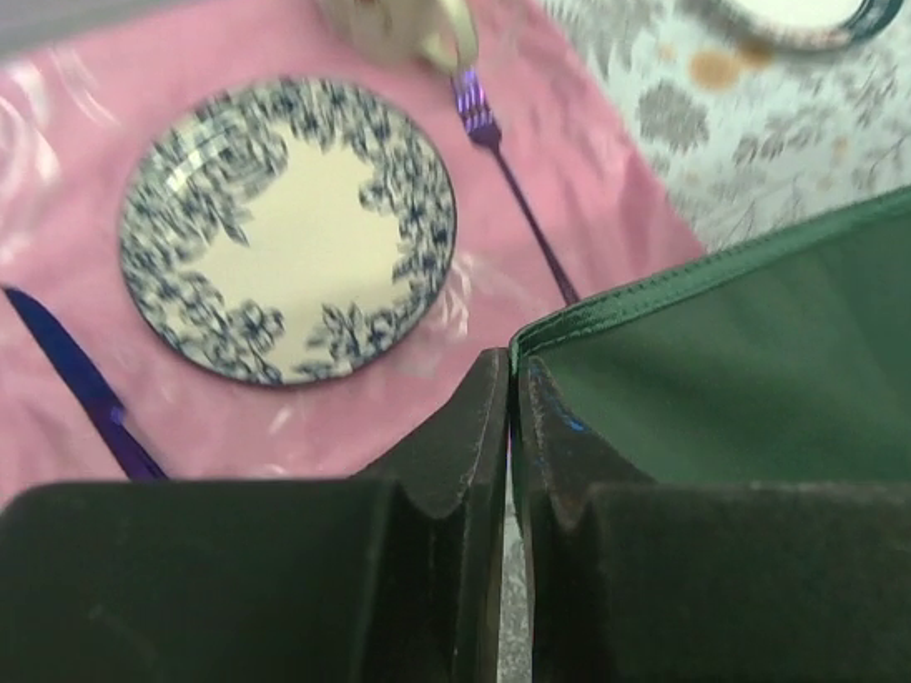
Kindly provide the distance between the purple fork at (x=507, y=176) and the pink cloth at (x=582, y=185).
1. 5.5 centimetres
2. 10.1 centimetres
1
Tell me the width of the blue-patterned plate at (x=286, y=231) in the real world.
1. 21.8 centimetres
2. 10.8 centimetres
1
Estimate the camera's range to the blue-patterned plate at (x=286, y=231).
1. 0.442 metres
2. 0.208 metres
1
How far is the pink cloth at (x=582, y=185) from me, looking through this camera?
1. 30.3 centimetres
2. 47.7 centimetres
2
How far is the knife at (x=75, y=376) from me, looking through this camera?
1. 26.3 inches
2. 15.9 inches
2
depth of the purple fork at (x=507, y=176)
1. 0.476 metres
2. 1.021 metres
1
